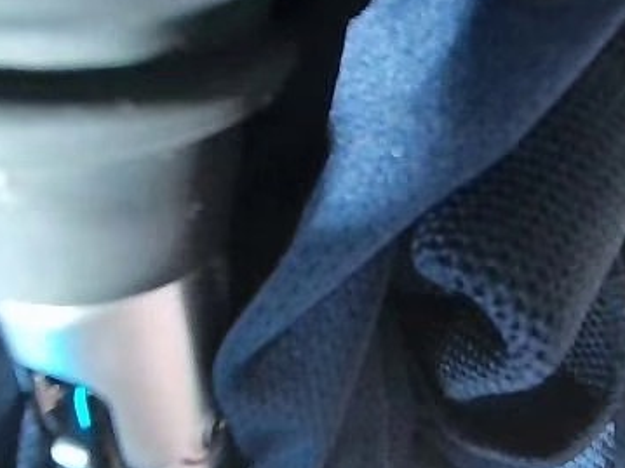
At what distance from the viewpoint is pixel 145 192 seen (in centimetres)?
6.1

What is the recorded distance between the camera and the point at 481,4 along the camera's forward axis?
0.05 metres

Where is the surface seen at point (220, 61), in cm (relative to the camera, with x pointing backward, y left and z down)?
(-5.8, 0.9, -1.8)

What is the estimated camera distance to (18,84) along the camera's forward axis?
0.06m

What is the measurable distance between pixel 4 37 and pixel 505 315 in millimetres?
55

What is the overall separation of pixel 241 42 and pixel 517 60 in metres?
0.03

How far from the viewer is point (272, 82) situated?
60 mm

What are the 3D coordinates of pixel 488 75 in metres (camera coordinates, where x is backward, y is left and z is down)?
(-0.052, -0.017, -0.016)

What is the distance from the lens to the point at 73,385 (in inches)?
2.60

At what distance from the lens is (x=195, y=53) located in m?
0.06

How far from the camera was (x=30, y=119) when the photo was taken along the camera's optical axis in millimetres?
55

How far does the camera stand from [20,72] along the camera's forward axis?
0.06 meters

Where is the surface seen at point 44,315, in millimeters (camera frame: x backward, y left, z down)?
(-65, 29, 9)

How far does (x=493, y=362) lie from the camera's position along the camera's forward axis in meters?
0.06

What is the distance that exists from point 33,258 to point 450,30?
0.166 feet
